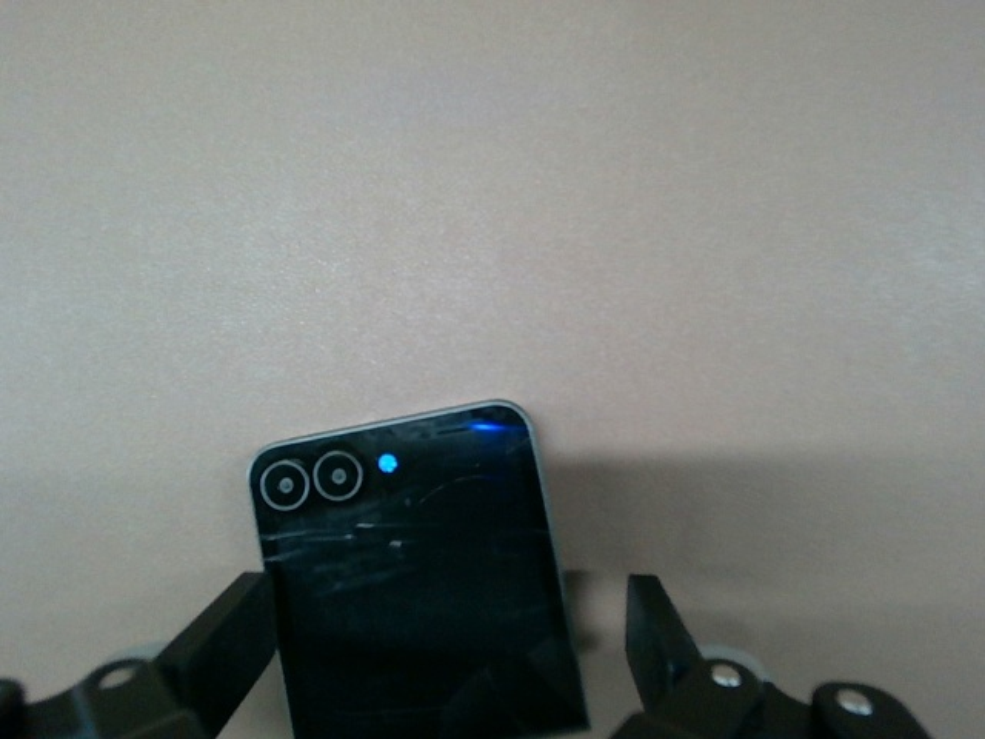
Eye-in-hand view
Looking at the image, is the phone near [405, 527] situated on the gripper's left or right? The phone near [405, 527] lies to the gripper's left.
